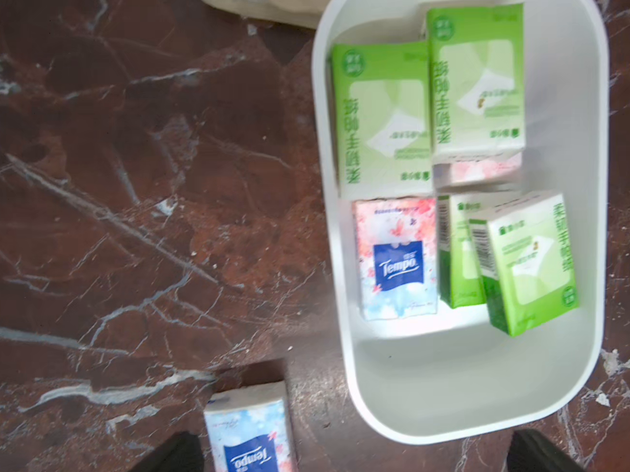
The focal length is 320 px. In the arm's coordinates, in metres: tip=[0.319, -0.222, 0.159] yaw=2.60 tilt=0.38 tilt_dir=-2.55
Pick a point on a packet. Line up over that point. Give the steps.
Packet: at (251, 456)
Where the gripper would land: (319, 311)
Error right in the image ≈ -0.049 m
Error up in the image ≈ -0.084 m
Image right, in the arm's axes = (cos(yaw), sin(yaw)) = (cos(2.60), sin(2.60)) = (-0.857, 0.516)
Image up, in the arm's axes = (-sin(yaw), cos(yaw)) = (-0.516, -0.857)
Move = error right · image right + error up · image up = -0.049 · (-0.857, 0.516) + (-0.084) · (-0.516, -0.857) = (0.085, 0.047) m
Target = tip + move = (0.319, -0.222) + (0.085, 0.047) = (0.404, -0.175) m
Length of the move = √(0.085² + 0.047²) = 0.097 m
Lined up before moving (within 0.02 m)? 0.097 ≥ 0.02, so no
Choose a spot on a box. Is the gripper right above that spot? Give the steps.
Box: at (458, 402)
Where the gripper would land: (319, 311)
Error right in the image ≈ 0.092 m
Error up in the image ≈ -0.054 m
Image right, in the arm's axes = (cos(yaw), sin(yaw)) = (cos(2.60), sin(2.60)) = (-0.857, 0.516)
Image up, in the arm's axes = (-sin(yaw), cos(yaw)) = (-0.516, -0.857)
Move = error right · image right + error up · image up = 0.092 · (-0.857, 0.516) + (-0.054) · (-0.516, -0.857) = (-0.051, 0.094) m
Target = tip + move = (0.319, -0.222) + (-0.051, 0.094) = (0.268, -0.128) m
Length of the move = √((-0.051)² + 0.094²) = 0.107 m
Lined up (within 0.02 m)? 0.107 ≥ 0.02, so no
